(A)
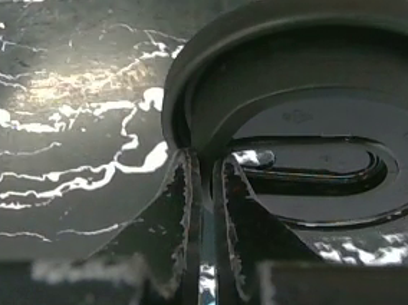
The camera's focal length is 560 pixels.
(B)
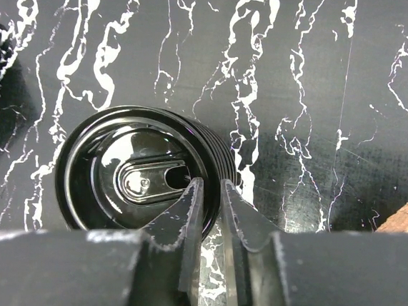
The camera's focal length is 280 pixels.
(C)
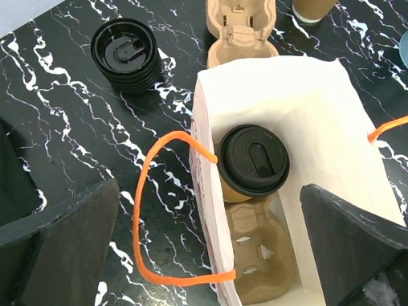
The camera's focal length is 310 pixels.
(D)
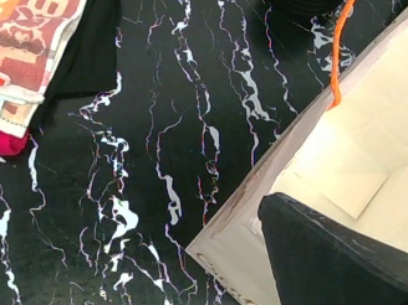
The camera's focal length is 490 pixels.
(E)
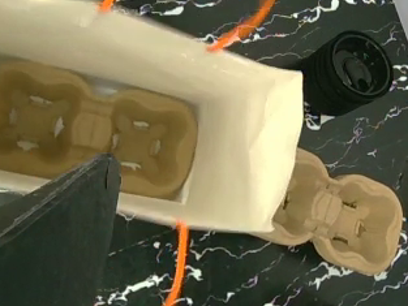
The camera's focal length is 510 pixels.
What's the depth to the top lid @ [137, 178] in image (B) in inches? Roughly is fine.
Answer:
6in.
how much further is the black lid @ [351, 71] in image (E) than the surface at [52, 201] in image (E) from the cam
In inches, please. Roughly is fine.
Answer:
19in.
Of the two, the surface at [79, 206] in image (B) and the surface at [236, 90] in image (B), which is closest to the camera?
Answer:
The surface at [79, 206] in image (B).
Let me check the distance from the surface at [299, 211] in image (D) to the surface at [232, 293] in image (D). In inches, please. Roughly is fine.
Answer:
15in.
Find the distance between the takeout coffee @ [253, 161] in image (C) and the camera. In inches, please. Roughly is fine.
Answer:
14in.
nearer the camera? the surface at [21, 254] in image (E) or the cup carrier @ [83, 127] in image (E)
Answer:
The surface at [21, 254] in image (E).
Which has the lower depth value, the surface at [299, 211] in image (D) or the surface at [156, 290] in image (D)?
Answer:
The surface at [299, 211] in image (D).
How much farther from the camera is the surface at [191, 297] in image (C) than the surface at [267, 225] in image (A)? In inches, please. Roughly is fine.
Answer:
14in.
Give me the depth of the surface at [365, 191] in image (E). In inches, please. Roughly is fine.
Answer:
24in.
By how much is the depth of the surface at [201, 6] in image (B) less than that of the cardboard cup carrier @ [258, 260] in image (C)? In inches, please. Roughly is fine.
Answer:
8in.
